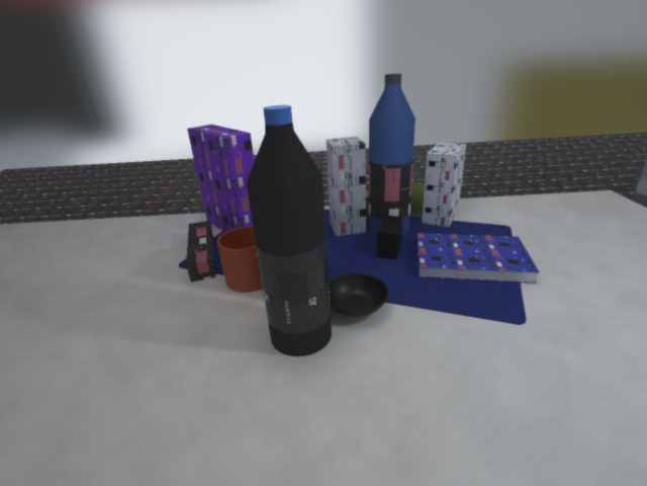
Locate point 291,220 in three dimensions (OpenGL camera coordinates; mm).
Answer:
(-35, 25, -408)

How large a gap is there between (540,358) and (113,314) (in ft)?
2.067

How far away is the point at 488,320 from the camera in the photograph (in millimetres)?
543

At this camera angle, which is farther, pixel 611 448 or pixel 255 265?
pixel 255 265

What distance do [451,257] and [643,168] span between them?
183.1 cm

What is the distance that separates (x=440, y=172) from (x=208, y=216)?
53.6 cm

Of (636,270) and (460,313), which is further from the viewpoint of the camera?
(636,270)

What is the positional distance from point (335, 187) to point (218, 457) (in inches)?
20.23

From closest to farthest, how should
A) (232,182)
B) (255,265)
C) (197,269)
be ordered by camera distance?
(255,265) → (197,269) → (232,182)

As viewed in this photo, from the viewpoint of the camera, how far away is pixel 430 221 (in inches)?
32.60

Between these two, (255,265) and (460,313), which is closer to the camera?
(460,313)

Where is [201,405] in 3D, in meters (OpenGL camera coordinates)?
(-0.143, -0.191, -0.439)

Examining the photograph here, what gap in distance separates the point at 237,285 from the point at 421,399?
345 mm

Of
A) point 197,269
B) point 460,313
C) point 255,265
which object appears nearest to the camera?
point 460,313

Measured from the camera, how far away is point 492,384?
1.454ft

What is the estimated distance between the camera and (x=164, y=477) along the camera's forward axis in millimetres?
366

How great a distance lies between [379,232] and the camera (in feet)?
2.255

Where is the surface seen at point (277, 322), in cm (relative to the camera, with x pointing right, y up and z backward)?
(-5.9, -10.2, -48.2)

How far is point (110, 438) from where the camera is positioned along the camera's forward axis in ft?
1.335

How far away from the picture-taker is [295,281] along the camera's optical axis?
445mm

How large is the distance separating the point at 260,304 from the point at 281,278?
0.596 ft

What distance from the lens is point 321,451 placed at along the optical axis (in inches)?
15.02

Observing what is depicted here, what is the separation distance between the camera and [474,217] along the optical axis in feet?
2.817
